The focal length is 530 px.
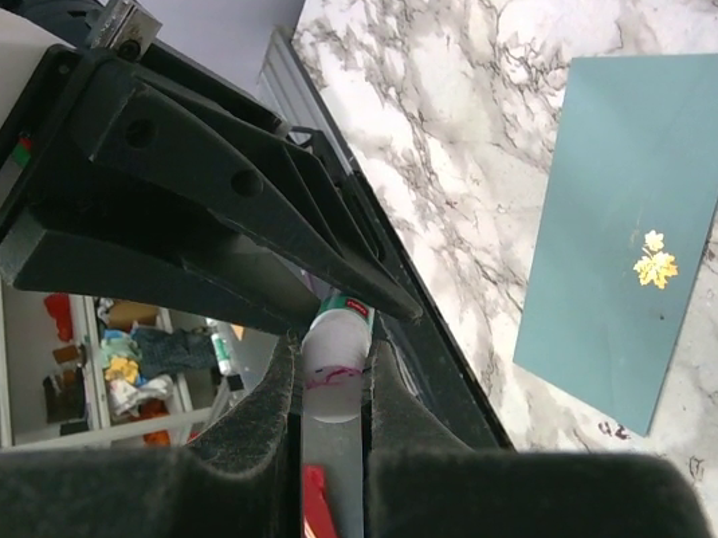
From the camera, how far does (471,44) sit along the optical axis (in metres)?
0.423

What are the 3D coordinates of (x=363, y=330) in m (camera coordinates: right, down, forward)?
(0.001, 0.018, 0.154)

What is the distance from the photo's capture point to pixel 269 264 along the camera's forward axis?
0.182m

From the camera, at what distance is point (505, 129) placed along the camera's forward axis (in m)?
0.400

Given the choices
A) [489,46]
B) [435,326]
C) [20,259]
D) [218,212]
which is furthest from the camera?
[435,326]

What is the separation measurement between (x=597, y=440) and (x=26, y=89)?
36.4 cm

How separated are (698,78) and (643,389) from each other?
18.1 cm

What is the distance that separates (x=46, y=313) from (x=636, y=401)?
2492 millimetres

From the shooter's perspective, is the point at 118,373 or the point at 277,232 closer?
the point at 277,232

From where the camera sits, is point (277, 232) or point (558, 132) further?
point (558, 132)

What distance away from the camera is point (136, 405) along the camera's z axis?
2.055 metres

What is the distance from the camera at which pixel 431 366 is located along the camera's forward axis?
0.493m

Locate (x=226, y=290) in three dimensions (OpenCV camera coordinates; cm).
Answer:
(-4.1, 0.7, 16.5)

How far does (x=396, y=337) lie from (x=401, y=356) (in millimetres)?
20

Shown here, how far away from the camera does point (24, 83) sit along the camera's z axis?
12.7 cm

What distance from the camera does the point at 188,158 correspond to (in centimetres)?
13.9

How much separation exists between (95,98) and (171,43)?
0.649 m

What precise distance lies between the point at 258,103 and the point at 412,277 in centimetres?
33.9

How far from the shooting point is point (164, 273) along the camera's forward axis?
0.155 metres

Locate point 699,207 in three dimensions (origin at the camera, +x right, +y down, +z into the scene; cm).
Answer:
(18.7, -3.4, 28.4)

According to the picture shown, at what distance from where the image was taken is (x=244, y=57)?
2.451 feet

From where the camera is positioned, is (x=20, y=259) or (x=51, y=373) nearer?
(x=20, y=259)

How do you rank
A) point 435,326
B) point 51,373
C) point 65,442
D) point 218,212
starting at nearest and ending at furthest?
point 218,212
point 435,326
point 65,442
point 51,373
